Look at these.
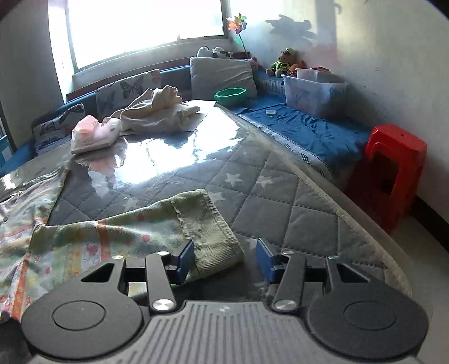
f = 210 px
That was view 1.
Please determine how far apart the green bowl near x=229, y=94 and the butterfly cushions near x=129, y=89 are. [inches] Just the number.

35.0

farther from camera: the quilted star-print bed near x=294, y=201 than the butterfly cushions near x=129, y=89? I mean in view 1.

no

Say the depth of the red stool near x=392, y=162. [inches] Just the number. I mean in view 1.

30.3

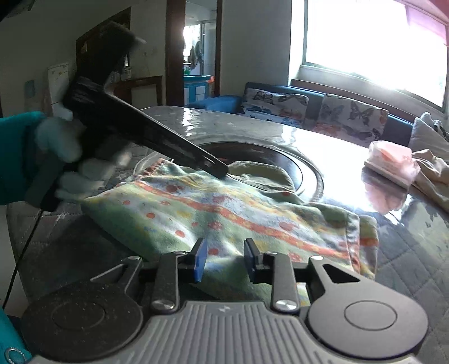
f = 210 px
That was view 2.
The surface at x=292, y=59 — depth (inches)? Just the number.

70.3

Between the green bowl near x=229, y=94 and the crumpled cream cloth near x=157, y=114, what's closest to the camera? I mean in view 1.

crumpled cream cloth

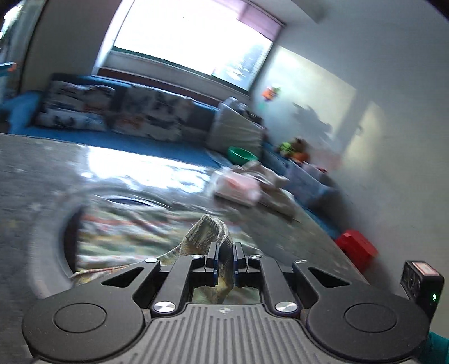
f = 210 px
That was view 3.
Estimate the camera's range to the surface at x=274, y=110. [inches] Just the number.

97.7

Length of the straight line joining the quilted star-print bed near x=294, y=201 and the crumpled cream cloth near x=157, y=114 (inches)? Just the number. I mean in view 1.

14.8

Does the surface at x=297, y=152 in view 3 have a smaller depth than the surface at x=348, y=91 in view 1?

no

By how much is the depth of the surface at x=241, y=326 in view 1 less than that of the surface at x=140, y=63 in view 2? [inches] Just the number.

100.6

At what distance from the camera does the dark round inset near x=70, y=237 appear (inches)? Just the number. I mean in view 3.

9.9

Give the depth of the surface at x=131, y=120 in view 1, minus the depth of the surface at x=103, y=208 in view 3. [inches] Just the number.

3.3

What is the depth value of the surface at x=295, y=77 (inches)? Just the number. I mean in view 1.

48.4

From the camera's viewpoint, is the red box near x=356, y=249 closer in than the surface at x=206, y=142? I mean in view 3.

yes

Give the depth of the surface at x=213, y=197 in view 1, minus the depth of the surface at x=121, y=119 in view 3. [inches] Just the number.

-51.3

